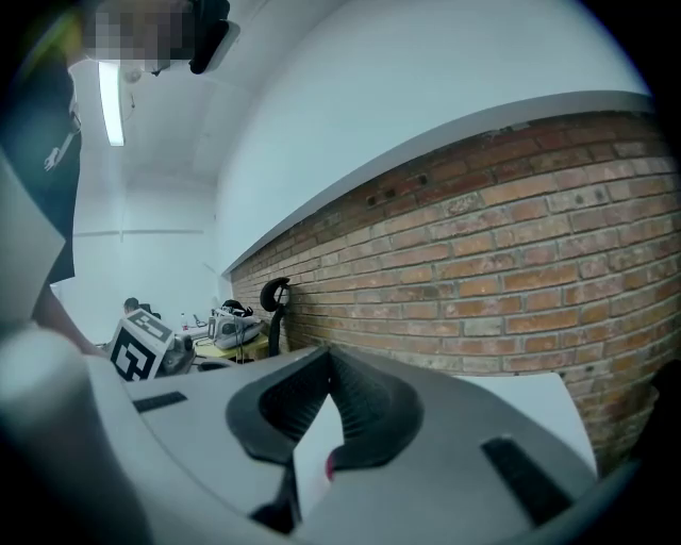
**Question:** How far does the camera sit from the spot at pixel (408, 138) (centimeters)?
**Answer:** Approximately 31 cm

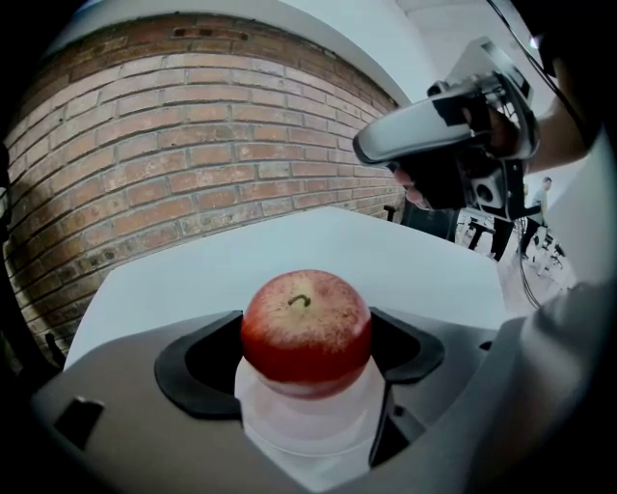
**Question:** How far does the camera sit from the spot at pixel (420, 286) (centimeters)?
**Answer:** Approximately 19 cm

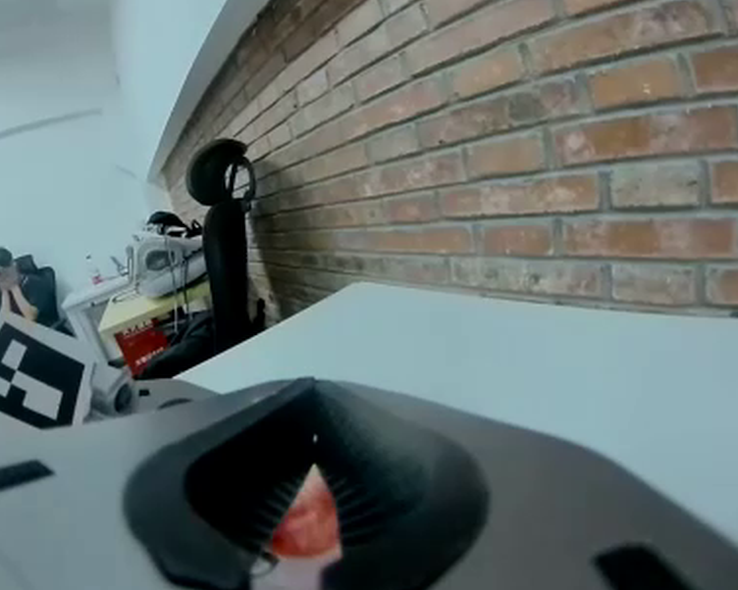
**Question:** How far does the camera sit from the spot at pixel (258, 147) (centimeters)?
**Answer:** Approximately 74 cm

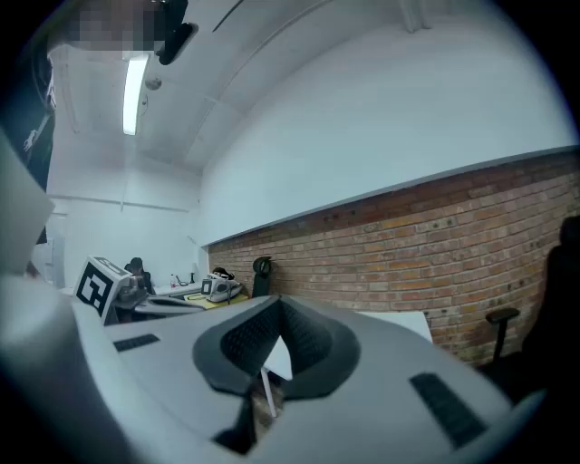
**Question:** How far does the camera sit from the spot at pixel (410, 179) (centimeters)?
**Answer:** Approximately 49 cm

